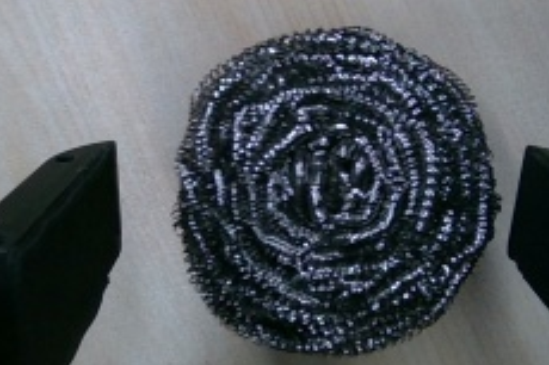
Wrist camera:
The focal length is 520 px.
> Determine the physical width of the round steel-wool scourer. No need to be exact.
0.05 metres
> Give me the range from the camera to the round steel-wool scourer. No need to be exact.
0.09 metres
